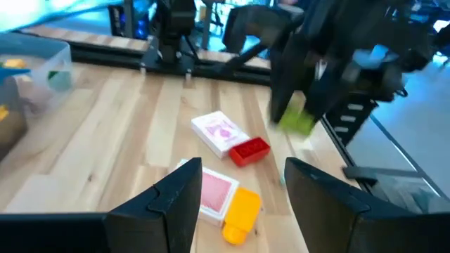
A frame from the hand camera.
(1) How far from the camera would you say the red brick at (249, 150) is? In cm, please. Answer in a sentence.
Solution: The depth of the red brick at (249, 150) is 37.2 centimetres.
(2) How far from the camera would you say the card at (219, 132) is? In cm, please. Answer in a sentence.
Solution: The depth of the card at (219, 132) is 39.7 centimetres.
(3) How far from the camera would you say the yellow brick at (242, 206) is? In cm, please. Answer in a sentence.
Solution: The depth of the yellow brick at (242, 206) is 26.8 centimetres.
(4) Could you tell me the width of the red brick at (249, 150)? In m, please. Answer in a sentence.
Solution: Side to side, the width of the red brick at (249, 150) is about 0.037 metres.
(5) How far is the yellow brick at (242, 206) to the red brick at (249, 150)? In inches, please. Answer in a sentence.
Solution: The distance separating the yellow brick at (242, 206) and the red brick at (249, 150) is roughly 4.7 inches.
